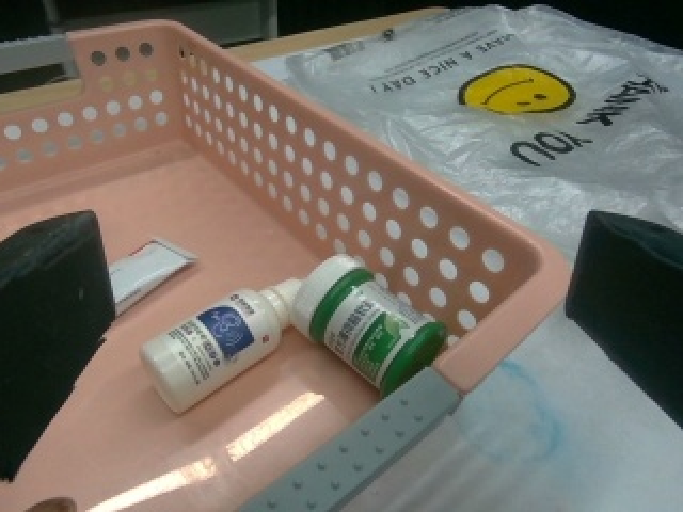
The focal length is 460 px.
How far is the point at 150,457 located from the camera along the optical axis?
0.563 feet

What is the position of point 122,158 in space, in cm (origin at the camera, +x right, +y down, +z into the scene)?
(-15.4, -6.8, 31.6)

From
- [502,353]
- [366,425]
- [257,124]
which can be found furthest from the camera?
[257,124]

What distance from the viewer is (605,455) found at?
0.619ft

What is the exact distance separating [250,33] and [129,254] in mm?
1769

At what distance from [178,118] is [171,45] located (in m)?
0.049

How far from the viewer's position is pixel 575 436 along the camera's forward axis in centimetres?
19.4

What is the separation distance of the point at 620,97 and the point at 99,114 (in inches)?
17.14

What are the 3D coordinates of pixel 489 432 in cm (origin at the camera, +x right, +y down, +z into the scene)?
(6.0, 7.2, 19.3)

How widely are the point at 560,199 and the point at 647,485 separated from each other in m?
0.186

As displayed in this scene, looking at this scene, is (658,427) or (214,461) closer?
(214,461)

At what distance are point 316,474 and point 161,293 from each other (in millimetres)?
166

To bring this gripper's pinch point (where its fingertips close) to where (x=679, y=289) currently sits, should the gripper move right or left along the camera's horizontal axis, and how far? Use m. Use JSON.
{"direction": "right", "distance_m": 0.047}

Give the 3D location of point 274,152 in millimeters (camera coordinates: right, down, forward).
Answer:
(-37, -56, 251)

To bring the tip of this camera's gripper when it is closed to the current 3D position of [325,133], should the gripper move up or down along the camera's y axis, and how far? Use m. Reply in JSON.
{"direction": "up", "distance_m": 0.051}

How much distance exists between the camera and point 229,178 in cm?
30.1

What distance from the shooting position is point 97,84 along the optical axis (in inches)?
11.23

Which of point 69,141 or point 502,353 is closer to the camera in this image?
point 502,353

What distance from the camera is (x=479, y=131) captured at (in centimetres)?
37.3

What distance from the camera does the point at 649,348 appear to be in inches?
2.81

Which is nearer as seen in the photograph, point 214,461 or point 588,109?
point 214,461

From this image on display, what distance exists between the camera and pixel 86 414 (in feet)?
0.596

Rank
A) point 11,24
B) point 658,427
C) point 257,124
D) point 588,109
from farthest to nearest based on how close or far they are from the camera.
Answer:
1. point 11,24
2. point 588,109
3. point 257,124
4. point 658,427

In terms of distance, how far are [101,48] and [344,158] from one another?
0.606ft

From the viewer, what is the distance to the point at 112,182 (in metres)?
0.299

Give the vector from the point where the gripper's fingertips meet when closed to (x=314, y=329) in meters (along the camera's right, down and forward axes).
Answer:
(-0.010, 0.035, 0.086)

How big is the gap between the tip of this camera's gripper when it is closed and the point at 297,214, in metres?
0.151
